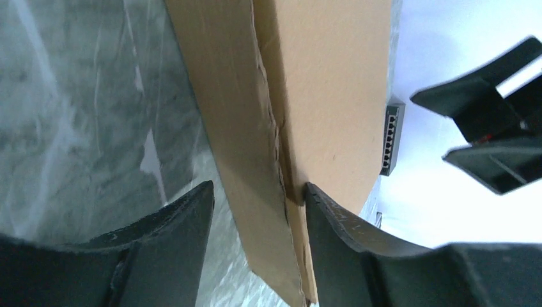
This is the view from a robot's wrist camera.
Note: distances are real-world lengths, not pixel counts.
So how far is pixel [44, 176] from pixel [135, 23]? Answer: 0.071 m
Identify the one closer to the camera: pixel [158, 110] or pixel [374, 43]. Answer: Pixel [158, 110]
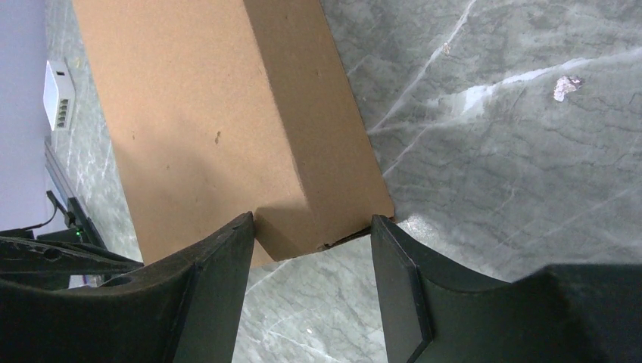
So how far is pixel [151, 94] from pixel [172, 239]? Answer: 0.090 m
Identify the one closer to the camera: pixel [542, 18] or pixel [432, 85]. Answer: Pixel [542, 18]
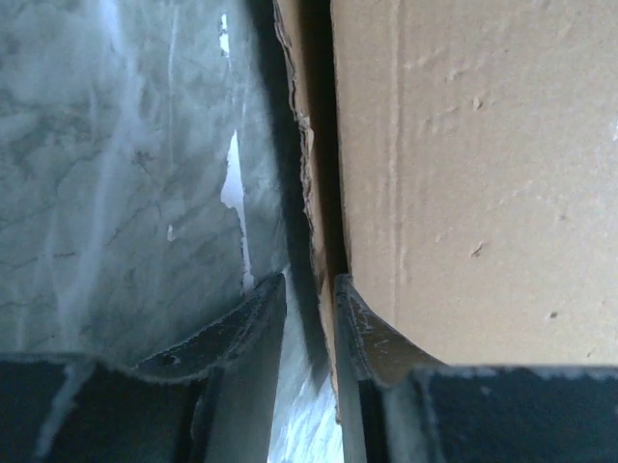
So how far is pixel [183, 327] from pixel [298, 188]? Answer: 0.068 m
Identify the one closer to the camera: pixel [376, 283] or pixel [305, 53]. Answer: Pixel [305, 53]
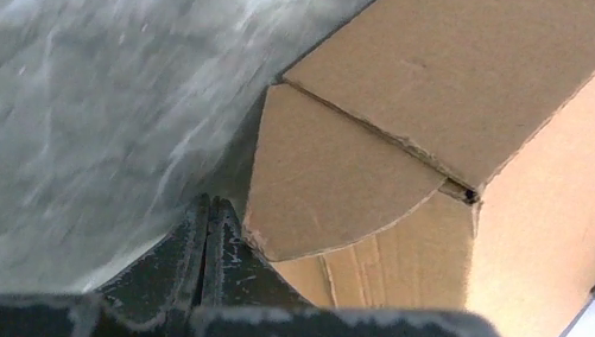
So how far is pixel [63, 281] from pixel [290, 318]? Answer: 0.115 m
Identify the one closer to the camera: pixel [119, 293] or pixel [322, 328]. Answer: Pixel [322, 328]
